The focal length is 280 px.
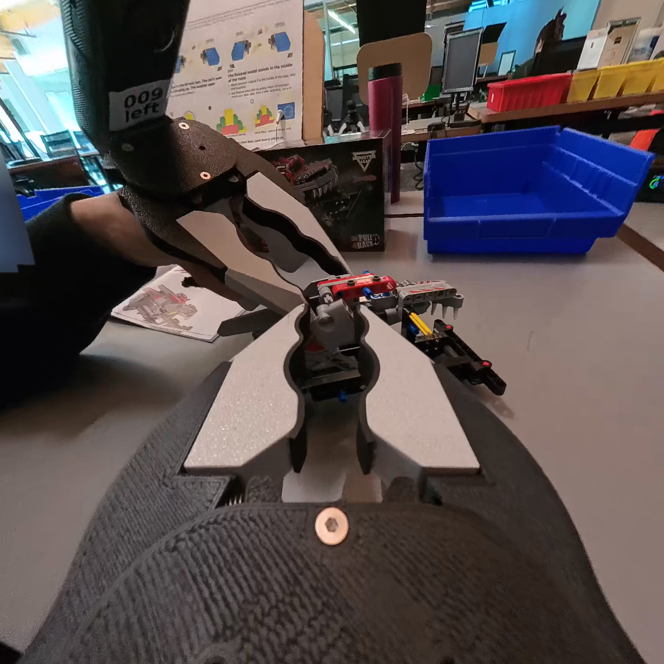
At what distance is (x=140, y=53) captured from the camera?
12.8 centimetres

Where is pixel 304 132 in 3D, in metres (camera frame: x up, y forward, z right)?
(0.329, 0.459, -0.045)

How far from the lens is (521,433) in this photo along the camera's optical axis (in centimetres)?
18.0

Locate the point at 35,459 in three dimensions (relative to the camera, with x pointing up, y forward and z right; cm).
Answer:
(-9.5, 20.8, -22.1)

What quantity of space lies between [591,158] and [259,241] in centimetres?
47.1

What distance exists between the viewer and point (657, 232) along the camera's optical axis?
0.36 m

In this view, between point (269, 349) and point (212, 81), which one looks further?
point (212, 81)

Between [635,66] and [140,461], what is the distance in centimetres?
203.9

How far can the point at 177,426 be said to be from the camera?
72mm

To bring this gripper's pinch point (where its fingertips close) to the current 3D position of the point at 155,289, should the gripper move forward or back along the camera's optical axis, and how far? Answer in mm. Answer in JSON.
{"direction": "forward", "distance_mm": 232}

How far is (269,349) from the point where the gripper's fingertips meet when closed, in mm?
61

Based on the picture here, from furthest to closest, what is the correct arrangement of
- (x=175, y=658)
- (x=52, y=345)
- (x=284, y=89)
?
(x=284, y=89)
(x=52, y=345)
(x=175, y=658)

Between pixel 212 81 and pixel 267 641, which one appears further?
pixel 212 81

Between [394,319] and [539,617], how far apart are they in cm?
16.0

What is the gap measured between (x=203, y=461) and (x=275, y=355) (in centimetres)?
4.0

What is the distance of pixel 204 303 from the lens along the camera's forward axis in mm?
357

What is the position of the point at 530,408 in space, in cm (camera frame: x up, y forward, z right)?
(-5.3, 19.3, 13.7)

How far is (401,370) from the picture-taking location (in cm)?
9.0

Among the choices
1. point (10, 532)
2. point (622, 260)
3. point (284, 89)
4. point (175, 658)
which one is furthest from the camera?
point (284, 89)

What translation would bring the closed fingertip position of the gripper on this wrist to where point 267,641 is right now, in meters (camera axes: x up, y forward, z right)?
(-0.057, -0.115, -0.009)

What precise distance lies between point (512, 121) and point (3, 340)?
6.450 feet

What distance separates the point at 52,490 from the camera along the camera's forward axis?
0.19 metres

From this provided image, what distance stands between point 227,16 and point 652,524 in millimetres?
768

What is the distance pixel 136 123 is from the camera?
0.533ft

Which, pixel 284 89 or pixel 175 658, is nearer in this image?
pixel 175 658

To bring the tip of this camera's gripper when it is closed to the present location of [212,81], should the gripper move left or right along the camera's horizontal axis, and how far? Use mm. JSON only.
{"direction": "left", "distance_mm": 209}

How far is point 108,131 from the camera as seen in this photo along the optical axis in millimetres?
156
